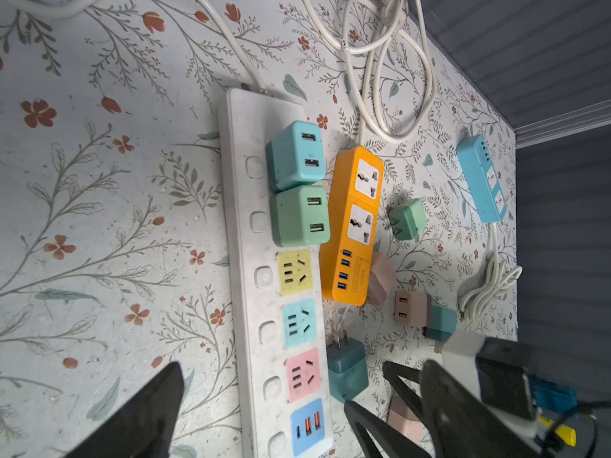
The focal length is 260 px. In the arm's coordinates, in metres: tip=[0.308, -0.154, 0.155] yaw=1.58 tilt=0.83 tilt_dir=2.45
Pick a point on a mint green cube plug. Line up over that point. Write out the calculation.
Mint green cube plug: at (299, 216)
Going straight down, the gripper lands at: (202, 314)
Offset right in the image ≈ 0.045 m
Offset up in the image ≈ 0.069 m
Image right, in the arm's axes = (cos(yaw), sin(yaw)) = (cos(1.58), sin(1.58)) = (-0.009, 1.000)
Image up, in the arm's axes = (-sin(yaw), cos(yaw)) = (-1.000, -0.009)
Move = offset right * image right + offset up * image up = 0.045 * (-0.009, 1.000) + 0.069 * (-1.000, -0.009) = (-0.069, 0.044) m
New position = tip + move = (0.308, -0.154) + (-0.069, 0.044) = (0.239, -0.110) m
Distance to move = sqrt((-0.069)^2 + 0.044^2) = 0.082 m
Lined up to begin with (within 0.02 m)? 0.082 >= 0.02, so no
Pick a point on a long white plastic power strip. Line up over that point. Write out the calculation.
Long white plastic power strip: at (247, 221)
Going straight down, the gripper lands at: (202, 314)
Offset right in the image ≈ 0.022 m
Offset up in the image ≈ 0.069 m
Image right, in the arm's axes = (cos(yaw), sin(yaw)) = (cos(1.58), sin(1.58)) = (-0.009, 1.000)
Image up, in the arm's axes = (-sin(yaw), cos(yaw)) = (-1.000, -0.009)
Move = offset right * image right + offset up * image up = 0.022 * (-0.009, 1.000) + 0.069 * (-1.000, -0.009) = (-0.069, 0.021) m
New position = tip + move = (0.308, -0.154) + (-0.069, 0.021) = (0.239, -0.133) m
Distance to move = sqrt((-0.069)^2 + 0.021^2) = 0.072 m
Lined up to begin with (within 0.02 m)? 0.072 >= 0.02, so no
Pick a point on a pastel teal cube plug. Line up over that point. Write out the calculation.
Pastel teal cube plug: at (295, 154)
Going straight down, the gripper lands at: (202, 314)
Offset right in the image ≈ 0.039 m
Offset up in the image ≈ 0.110 m
Image right, in the arm's axes = (cos(yaw), sin(yaw)) = (cos(1.58), sin(1.58)) = (-0.009, 1.000)
Image up, in the arm's axes = (-sin(yaw), cos(yaw)) = (-1.000, -0.009)
Move = offset right * image right + offset up * image up = 0.039 * (-0.009, 1.000) + 0.110 * (-1.000, -0.009) = (-0.110, 0.038) m
New position = tip + move = (0.308, -0.154) + (-0.110, 0.038) = (0.198, -0.116) m
Distance to move = sqrt((-0.110)^2 + 0.038^2) = 0.116 m
Lined up to begin with (within 0.02 m)? 0.116 >= 0.02, so no
